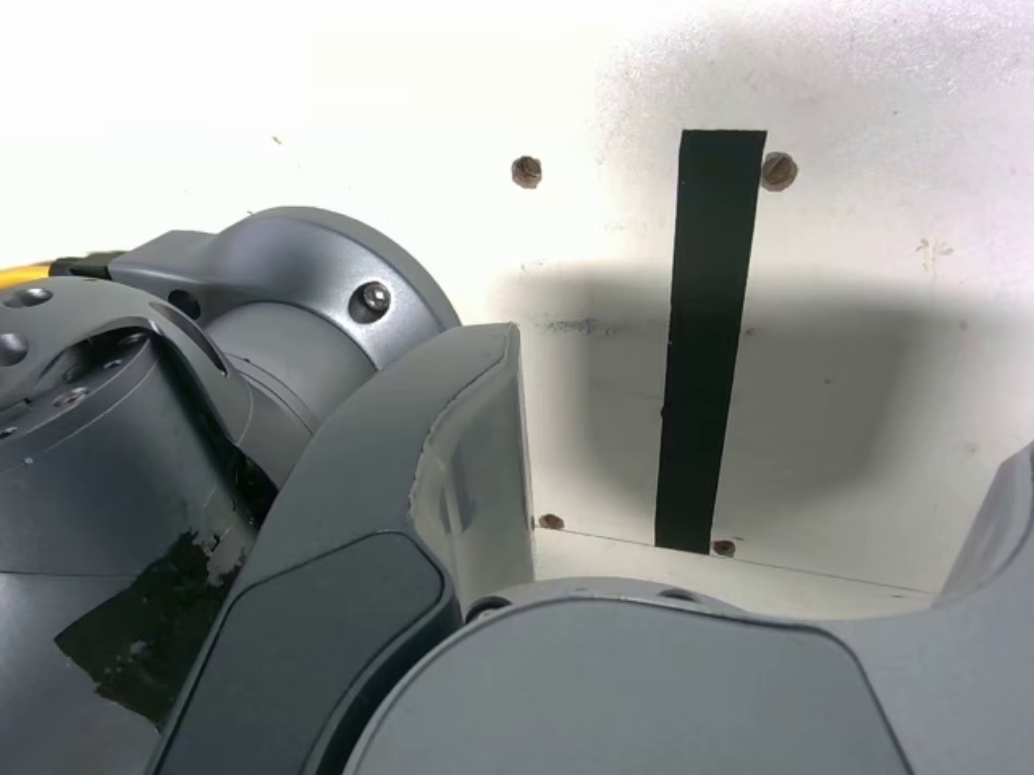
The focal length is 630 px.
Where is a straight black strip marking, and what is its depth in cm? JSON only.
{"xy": [719, 162], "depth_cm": 15.8}
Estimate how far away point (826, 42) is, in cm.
13.8
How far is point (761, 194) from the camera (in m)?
0.160
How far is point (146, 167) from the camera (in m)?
0.209
